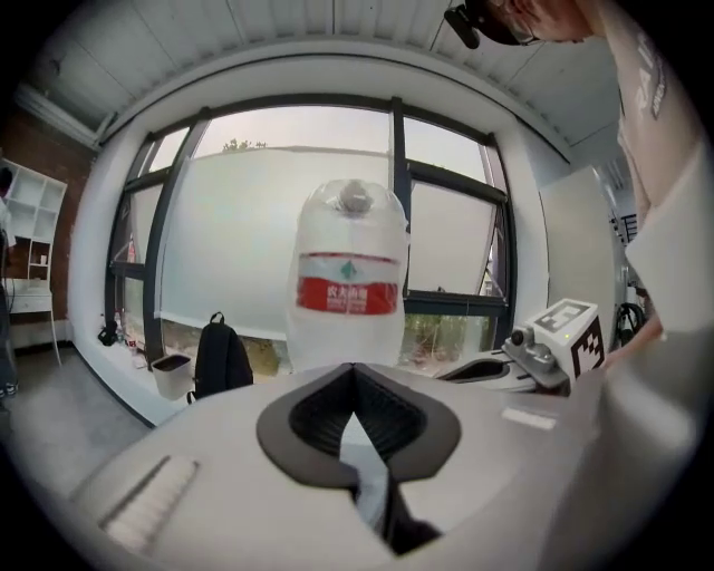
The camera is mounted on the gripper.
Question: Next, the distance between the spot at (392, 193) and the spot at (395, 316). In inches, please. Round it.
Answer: Estimated: 10 in.

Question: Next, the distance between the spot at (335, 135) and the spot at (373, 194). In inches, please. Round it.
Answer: Estimated: 45 in.

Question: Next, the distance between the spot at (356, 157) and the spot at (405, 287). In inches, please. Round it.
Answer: Estimated: 36 in.

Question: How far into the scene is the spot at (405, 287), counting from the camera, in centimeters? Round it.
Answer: Roughly 90 cm from the viewpoint.

